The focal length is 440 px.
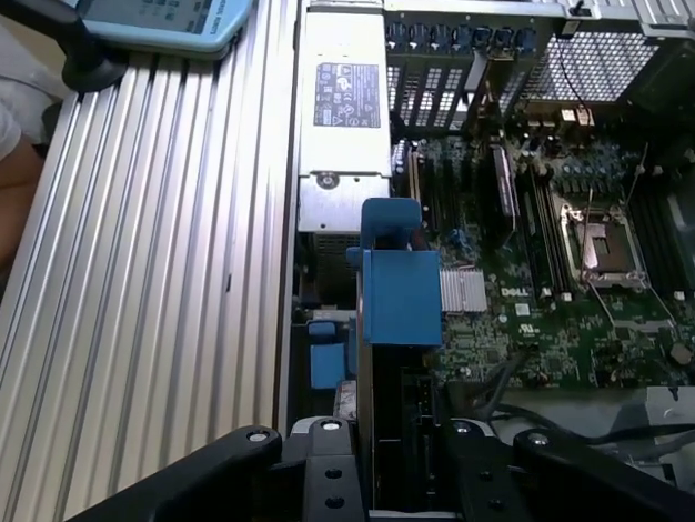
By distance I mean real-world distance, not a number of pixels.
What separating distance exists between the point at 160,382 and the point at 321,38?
325 mm

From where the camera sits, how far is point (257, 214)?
472mm

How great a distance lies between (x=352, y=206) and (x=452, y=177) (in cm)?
22.1

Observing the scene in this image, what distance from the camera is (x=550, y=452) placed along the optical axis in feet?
0.348

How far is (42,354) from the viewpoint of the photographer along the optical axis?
395 millimetres

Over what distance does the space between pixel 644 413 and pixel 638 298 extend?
0.159 m

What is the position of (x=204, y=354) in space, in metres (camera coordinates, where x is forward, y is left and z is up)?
(0.406, 0.132, -0.087)

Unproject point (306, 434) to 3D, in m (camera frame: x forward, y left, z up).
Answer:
(0.122, 0.011, -0.048)

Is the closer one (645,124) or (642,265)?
(642,265)

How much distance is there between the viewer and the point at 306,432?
0.123 metres

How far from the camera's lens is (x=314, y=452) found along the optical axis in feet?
0.356

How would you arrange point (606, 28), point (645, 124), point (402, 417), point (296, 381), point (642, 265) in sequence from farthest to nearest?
point (645, 124) > point (642, 265) > point (606, 28) > point (296, 381) > point (402, 417)

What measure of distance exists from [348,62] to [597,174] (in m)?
0.327

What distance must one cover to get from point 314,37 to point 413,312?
30.3 cm

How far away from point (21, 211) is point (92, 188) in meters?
0.159

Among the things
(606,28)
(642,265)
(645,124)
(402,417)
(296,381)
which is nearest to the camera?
(402,417)

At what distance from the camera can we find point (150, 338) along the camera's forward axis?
16.08 inches

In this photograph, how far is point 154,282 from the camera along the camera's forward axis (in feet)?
1.417

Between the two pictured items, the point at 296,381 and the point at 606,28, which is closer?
the point at 296,381

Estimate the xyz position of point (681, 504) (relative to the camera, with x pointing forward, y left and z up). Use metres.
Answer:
(0.085, -0.066, -0.048)

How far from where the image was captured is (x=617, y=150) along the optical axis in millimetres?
510

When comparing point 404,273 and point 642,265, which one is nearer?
point 404,273

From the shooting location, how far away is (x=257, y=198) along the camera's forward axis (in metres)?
0.481
